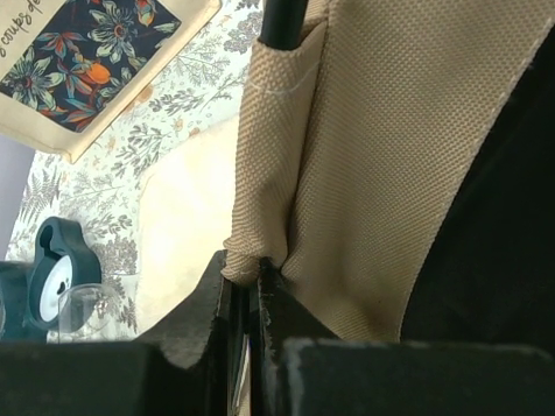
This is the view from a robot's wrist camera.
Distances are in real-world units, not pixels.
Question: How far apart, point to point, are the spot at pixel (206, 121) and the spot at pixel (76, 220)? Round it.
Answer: approximately 0.26 meters

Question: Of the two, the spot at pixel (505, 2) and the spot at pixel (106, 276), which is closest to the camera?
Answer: the spot at pixel (505, 2)

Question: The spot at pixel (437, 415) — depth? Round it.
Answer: approximately 0.03 meters

